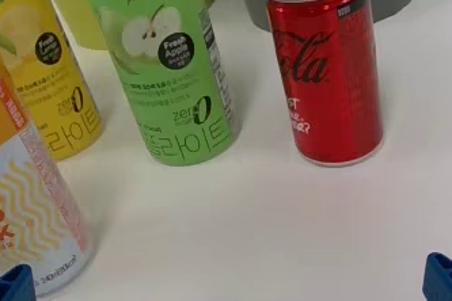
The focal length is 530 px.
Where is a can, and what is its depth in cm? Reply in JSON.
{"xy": [321, 27], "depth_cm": 25.3}
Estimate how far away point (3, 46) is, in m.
0.33
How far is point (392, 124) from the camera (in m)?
0.32
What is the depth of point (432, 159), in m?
0.29
